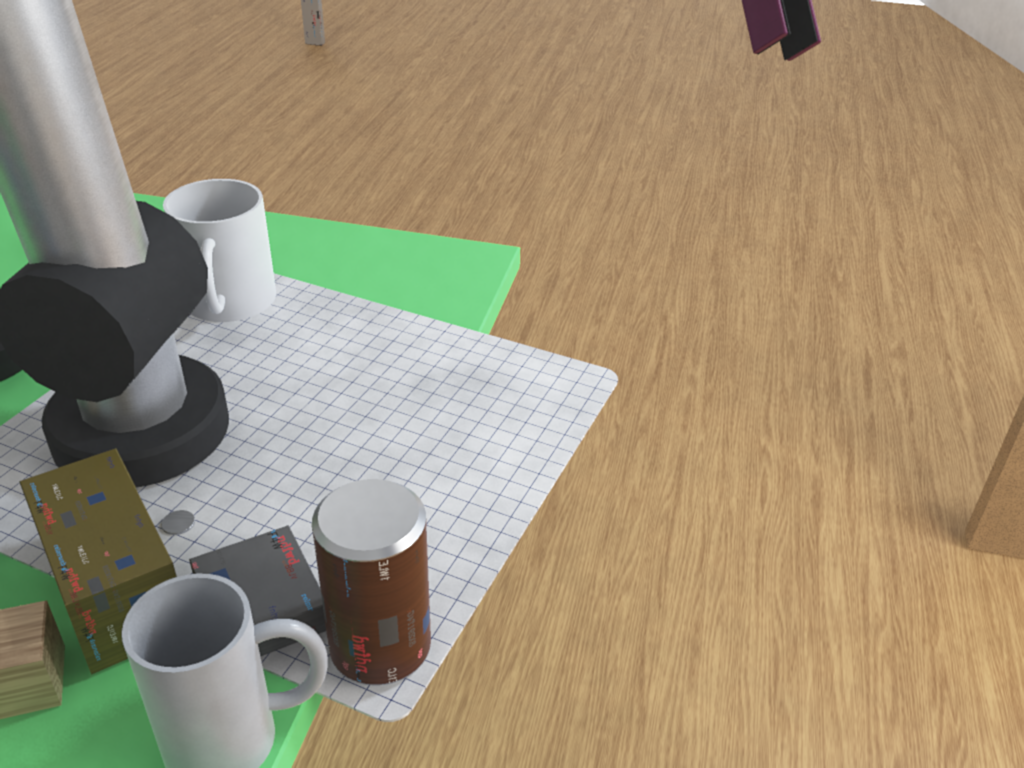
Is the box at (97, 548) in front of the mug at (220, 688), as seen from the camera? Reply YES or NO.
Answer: NO
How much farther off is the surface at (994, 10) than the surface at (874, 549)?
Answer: About 219.7cm
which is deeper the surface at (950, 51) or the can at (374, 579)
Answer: The surface at (950, 51)
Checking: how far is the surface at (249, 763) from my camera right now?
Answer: About 56.9cm
